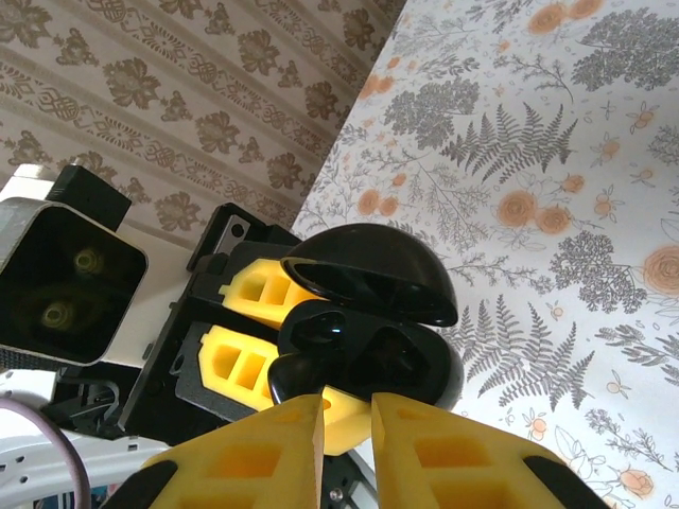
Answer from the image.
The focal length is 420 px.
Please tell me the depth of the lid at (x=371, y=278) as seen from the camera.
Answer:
about 9.6 cm
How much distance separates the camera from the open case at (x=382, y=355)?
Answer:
about 10.1 cm
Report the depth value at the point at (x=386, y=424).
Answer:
about 7.4 cm
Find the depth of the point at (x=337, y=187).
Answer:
about 65.1 cm
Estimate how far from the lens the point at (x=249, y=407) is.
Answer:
about 12.1 cm
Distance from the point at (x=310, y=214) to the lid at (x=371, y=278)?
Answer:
about 59.1 cm
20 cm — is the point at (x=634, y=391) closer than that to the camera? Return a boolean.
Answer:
false
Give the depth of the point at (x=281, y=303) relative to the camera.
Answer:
about 13.5 cm
